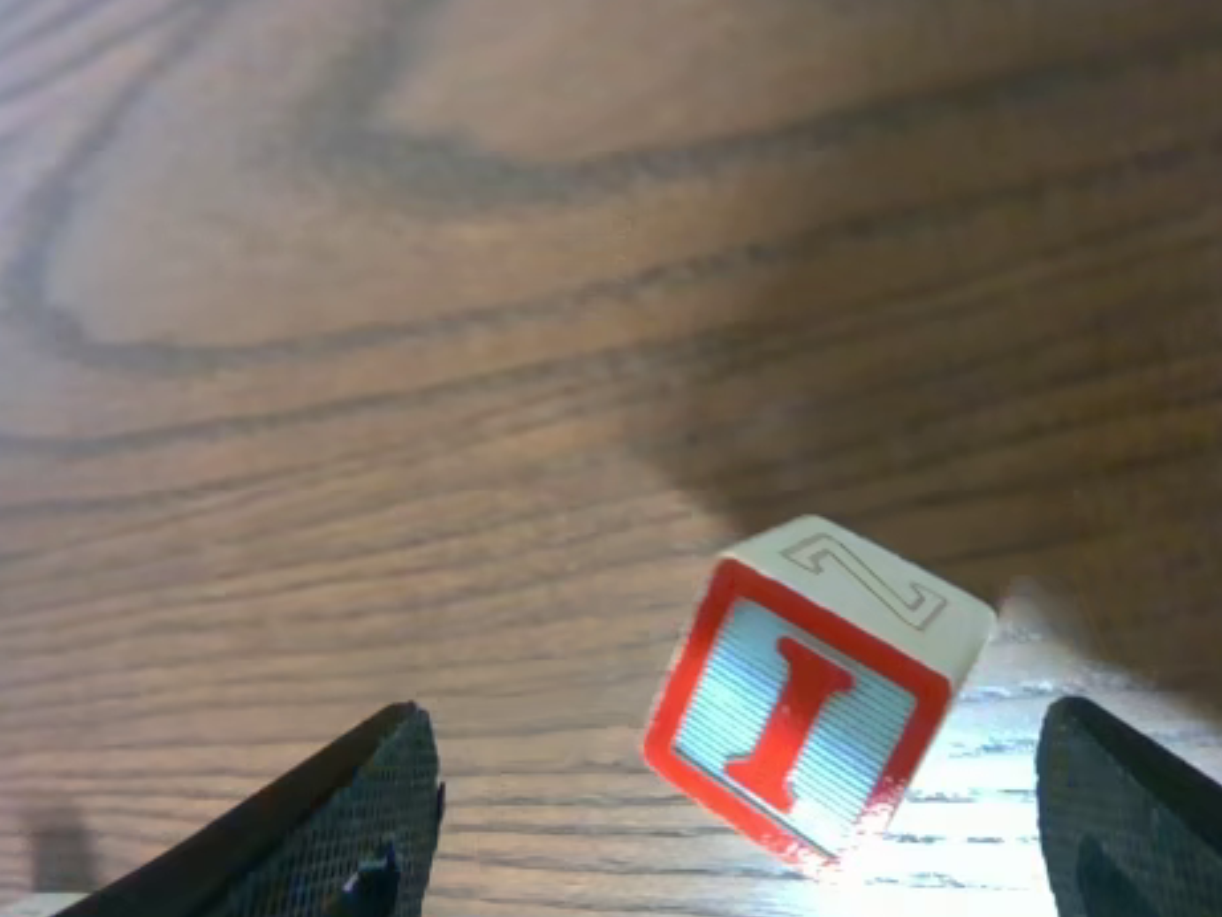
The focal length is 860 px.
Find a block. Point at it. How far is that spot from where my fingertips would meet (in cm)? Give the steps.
Where the fingertips would meet: at (724, 770), depth ≈ 9.5 cm
Block: at (831, 645), depth ≈ 8.9 cm
Forward = object depth − fingertip depth = 8.9 − 9.5 = -0.6 cm
Right of the fingertips ≈ 1.1 cm
Down from the fingertips ≈ -1.5 cm
Total distance = √(forward² + right² + down²) = √((-0.6)² + 1.1² + (-1.5)²) = 2.0 cm
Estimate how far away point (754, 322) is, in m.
0.12
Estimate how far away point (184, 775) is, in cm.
19.2
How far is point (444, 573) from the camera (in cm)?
15.4
